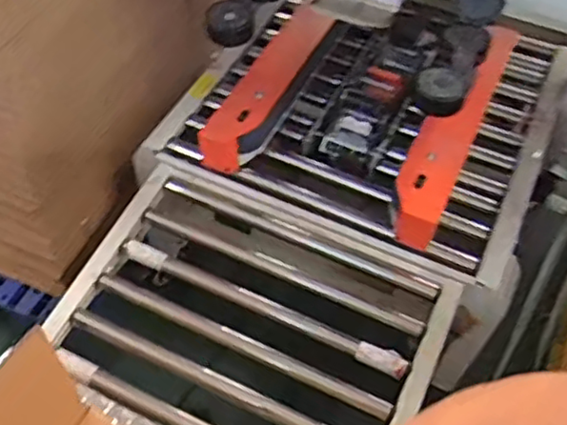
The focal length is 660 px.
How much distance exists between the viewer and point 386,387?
1018 mm

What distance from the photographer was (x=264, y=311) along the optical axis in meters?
1.084

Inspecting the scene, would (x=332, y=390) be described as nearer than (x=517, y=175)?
Yes

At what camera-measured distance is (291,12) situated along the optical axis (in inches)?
57.96

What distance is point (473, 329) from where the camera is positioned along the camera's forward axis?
1.176m

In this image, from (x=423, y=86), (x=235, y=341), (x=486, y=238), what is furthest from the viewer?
(x=486, y=238)

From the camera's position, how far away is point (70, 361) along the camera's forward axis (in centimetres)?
101.5

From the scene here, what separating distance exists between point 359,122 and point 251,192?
0.281 m

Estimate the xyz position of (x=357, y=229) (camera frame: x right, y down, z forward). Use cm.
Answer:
(13.4, 3.0, 119.0)

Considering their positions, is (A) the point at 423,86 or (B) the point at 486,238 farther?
(B) the point at 486,238

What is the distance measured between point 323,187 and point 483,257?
31.5cm

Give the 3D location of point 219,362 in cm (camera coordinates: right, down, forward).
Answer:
(-10.2, 24.1, 104.8)

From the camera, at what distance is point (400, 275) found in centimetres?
113.8

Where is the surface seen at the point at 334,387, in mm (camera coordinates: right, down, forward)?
(80, 271, 1018)

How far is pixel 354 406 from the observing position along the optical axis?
1.003 metres

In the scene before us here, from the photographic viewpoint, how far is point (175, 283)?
1119 millimetres

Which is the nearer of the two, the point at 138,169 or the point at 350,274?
the point at 350,274

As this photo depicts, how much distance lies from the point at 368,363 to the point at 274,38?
778mm

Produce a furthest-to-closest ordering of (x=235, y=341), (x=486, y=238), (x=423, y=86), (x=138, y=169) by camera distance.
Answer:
(x=138, y=169), (x=486, y=238), (x=235, y=341), (x=423, y=86)

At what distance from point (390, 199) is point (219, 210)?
0.316 m

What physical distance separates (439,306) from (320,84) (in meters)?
0.558

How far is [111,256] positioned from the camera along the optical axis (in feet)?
3.728

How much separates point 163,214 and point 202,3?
1.754ft
